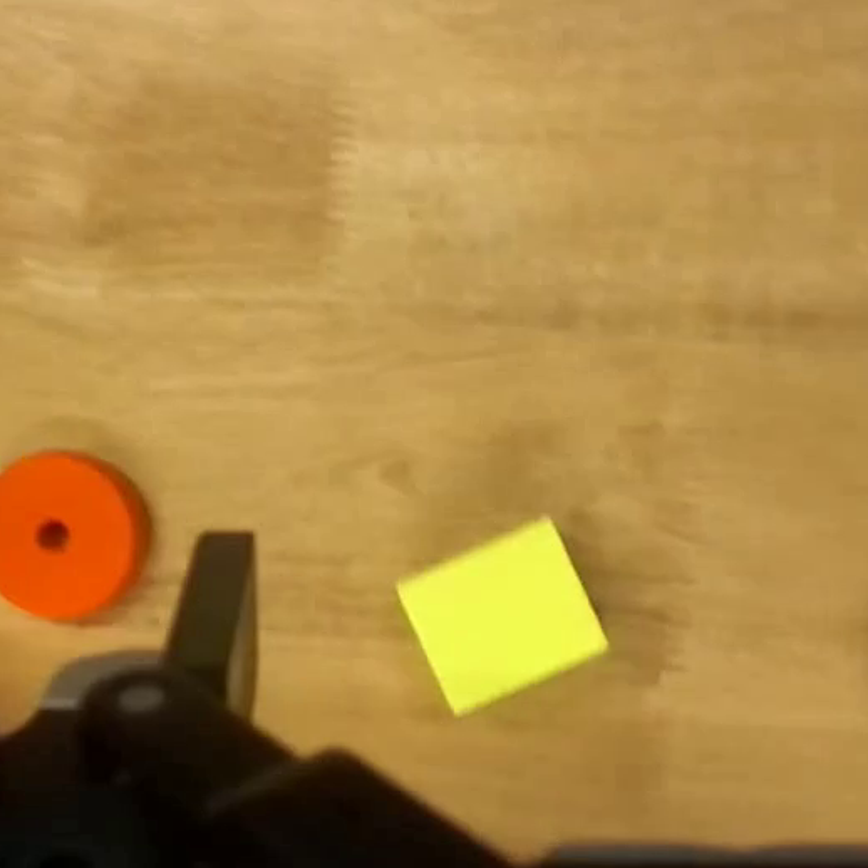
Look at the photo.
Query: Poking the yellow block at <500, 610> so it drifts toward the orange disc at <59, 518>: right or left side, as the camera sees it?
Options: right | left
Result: right
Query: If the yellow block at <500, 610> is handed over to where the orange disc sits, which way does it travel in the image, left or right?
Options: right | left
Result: left
